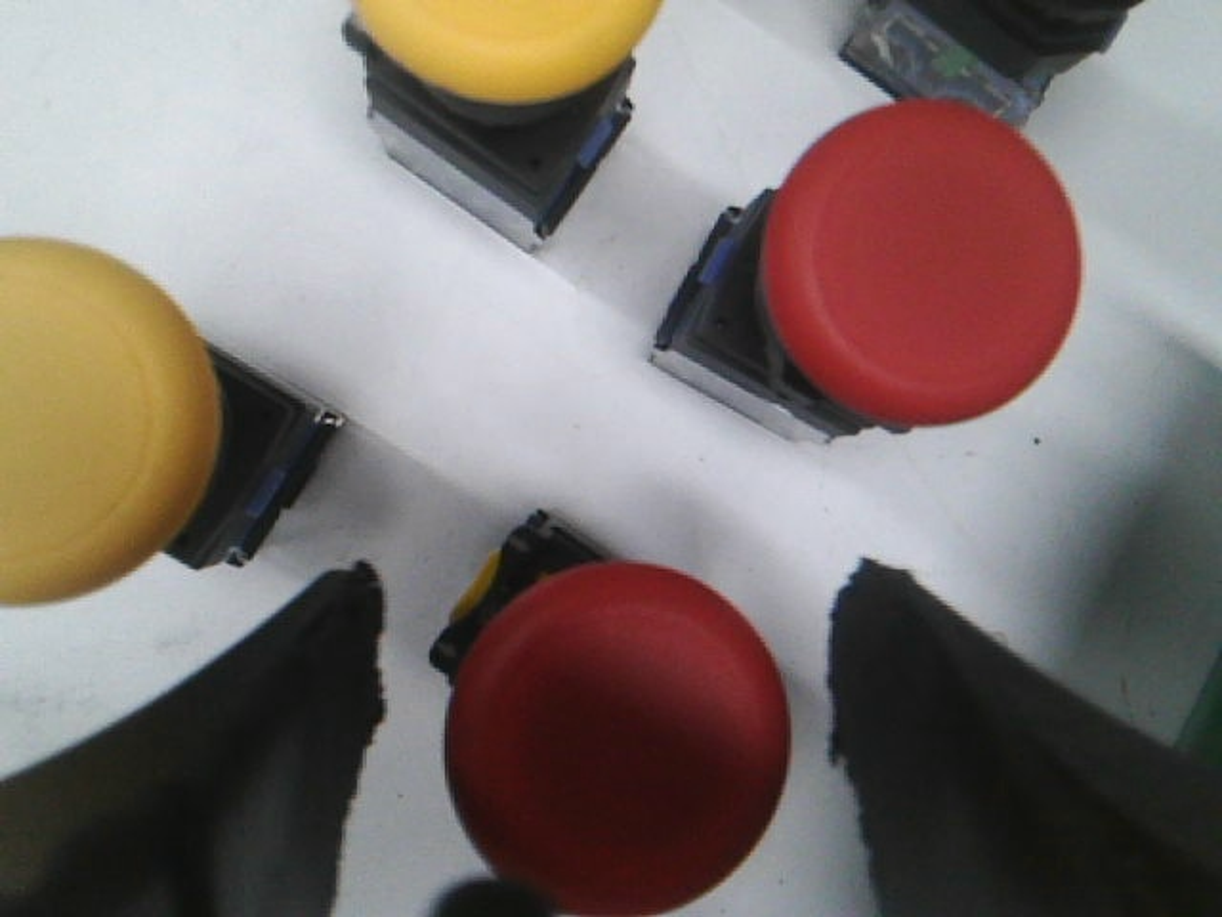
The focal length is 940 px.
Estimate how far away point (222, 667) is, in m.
0.086
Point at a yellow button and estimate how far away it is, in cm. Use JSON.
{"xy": [107, 381], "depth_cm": 9.7}
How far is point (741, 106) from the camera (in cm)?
18.8
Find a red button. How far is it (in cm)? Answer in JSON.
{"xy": [923, 262], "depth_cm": 11.2}
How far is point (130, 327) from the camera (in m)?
0.098
